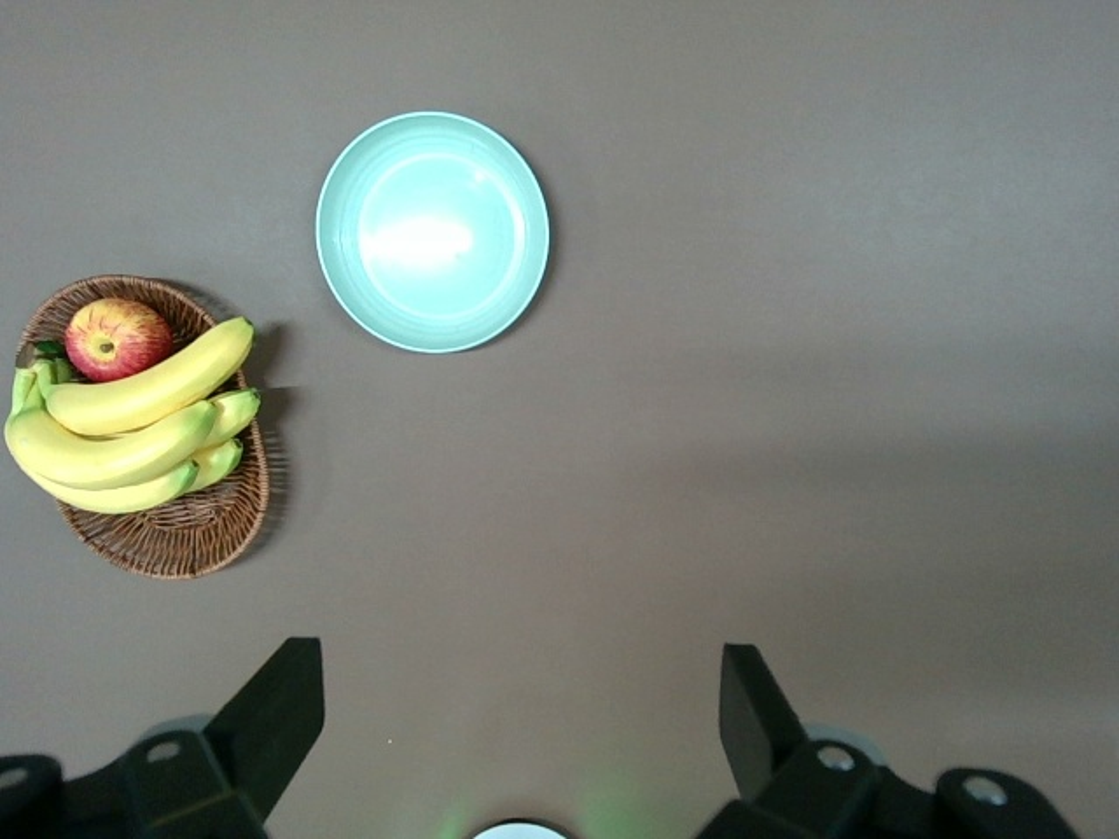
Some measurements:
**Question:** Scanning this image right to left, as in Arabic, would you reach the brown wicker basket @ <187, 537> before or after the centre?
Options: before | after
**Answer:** after

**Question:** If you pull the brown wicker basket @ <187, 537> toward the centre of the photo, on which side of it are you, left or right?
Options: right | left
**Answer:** right

